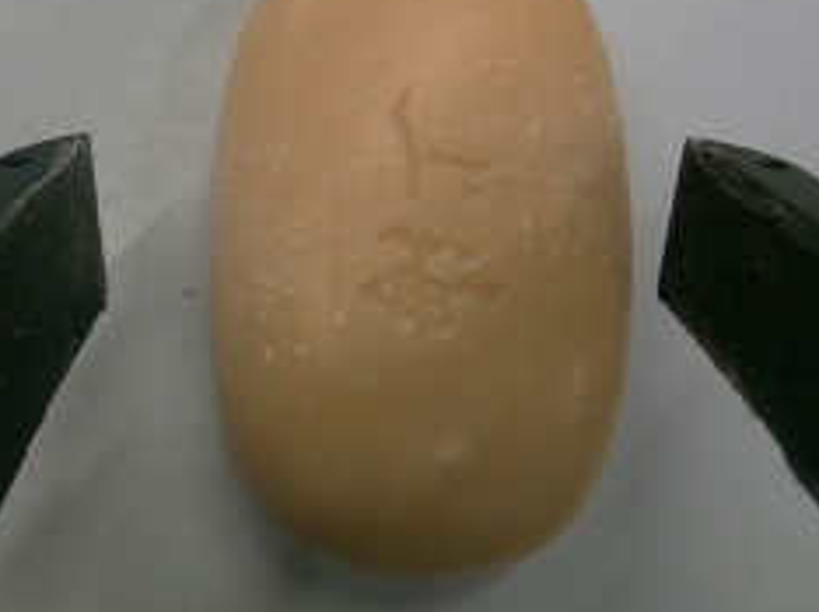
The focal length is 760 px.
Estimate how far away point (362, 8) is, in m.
0.107
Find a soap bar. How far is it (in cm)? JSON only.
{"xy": [421, 222], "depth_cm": 9.8}
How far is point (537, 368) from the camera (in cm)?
9.6
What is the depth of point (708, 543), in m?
0.118
